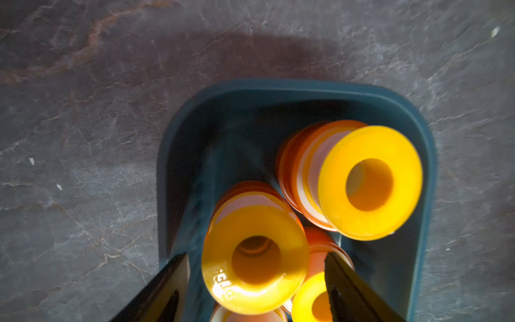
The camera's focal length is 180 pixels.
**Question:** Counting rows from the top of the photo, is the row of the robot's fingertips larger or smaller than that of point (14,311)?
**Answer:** smaller

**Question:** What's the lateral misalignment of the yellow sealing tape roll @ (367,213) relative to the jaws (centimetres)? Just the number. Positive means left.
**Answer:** -6

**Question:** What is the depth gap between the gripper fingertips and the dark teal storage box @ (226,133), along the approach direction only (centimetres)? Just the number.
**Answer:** 9

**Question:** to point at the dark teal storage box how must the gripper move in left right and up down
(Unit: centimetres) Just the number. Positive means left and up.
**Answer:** [+3, +4]

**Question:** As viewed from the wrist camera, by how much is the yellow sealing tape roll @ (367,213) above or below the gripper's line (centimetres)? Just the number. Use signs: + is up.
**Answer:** +2

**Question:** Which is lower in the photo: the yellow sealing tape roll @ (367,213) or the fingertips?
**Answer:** the fingertips

